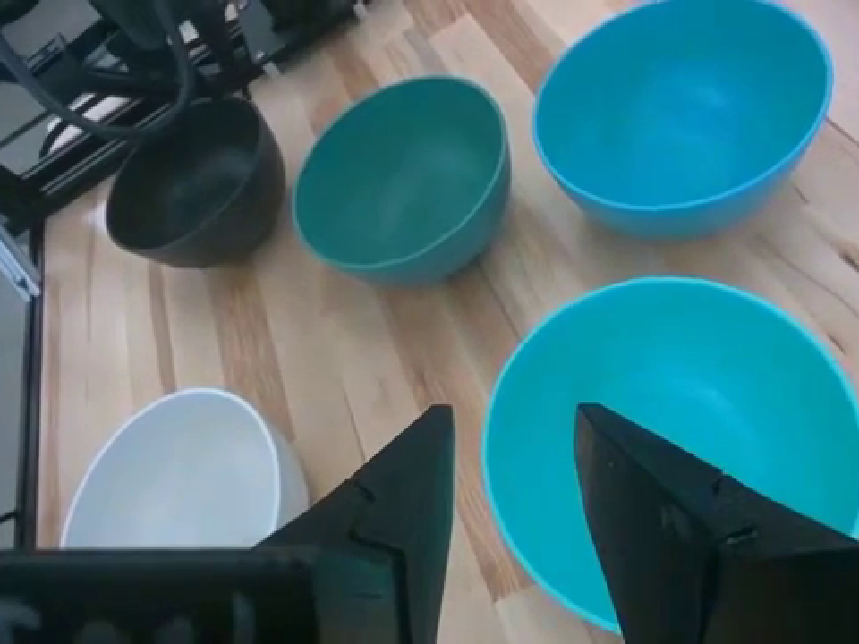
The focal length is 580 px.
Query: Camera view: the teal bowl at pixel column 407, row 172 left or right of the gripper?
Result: Left.
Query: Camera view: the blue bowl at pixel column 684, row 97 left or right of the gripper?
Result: Right.
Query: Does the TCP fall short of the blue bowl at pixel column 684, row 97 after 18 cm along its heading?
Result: Yes.
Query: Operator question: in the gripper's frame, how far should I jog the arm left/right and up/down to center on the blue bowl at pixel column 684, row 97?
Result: 13.3 cm right, then 6.2 cm up.
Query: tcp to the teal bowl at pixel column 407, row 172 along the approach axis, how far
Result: Around 34.9 cm.
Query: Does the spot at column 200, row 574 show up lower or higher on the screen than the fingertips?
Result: Lower.
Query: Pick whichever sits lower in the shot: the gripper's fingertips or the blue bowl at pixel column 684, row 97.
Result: The gripper's fingertips.
